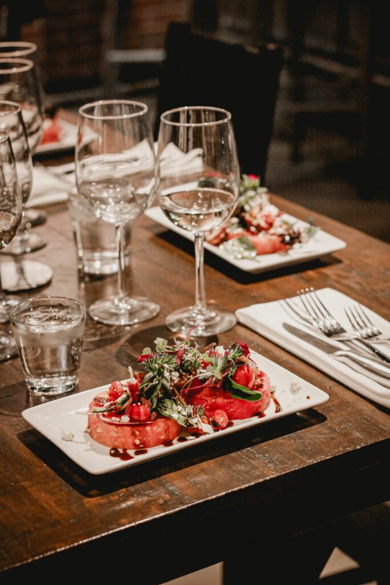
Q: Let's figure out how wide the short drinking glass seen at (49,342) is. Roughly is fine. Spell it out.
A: six centimetres
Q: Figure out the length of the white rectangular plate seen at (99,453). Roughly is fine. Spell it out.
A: twenty-six centimetres
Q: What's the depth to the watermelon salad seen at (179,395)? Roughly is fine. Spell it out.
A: one hundred nine centimetres
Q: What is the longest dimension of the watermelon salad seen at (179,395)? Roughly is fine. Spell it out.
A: sixteen centimetres
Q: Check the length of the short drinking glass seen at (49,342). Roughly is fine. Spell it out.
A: nine centimetres
